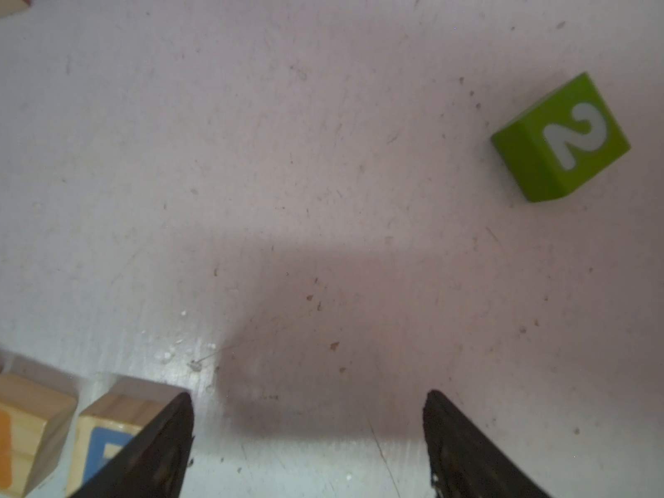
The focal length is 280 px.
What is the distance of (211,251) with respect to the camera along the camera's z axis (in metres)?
0.11

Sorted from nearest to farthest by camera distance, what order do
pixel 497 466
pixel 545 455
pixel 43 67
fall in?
1. pixel 497 466
2. pixel 43 67
3. pixel 545 455

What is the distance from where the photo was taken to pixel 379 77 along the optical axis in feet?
0.37

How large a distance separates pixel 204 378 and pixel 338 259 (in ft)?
0.23

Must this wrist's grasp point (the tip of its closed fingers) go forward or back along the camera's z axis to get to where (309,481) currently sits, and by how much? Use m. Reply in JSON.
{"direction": "forward", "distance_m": 0.019}

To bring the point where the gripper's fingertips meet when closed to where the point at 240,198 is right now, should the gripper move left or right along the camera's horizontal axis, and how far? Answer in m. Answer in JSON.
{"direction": "left", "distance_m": 0.031}

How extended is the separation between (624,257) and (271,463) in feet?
0.54

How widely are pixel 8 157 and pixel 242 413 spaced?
130mm

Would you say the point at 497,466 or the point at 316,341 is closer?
the point at 497,466

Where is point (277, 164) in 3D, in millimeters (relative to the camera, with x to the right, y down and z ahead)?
(-22, -31, 109)

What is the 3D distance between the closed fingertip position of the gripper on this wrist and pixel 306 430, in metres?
0.03

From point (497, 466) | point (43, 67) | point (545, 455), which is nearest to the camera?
point (497, 466)

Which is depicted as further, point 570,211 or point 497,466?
point 570,211

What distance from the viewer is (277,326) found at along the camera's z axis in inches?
4.39

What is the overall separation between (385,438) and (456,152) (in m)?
0.11

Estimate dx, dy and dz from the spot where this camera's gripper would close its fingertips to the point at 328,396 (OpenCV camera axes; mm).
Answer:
(3, 5, 19)

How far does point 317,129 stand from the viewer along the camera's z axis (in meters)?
0.11

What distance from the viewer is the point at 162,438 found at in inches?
2.88

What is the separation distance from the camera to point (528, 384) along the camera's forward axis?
0.398ft

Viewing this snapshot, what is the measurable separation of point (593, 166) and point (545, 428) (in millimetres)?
99

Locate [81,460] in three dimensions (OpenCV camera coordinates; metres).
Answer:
(-0.091, 0.072, 0.096)

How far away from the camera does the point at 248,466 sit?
0.11 meters

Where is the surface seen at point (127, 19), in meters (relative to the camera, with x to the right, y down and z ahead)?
(-0.079, -0.082, 0.102)

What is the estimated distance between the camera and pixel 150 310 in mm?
106

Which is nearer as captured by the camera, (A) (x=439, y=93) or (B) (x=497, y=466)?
(B) (x=497, y=466)

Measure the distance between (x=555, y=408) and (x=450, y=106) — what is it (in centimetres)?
12.4

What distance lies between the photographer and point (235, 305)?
110 millimetres
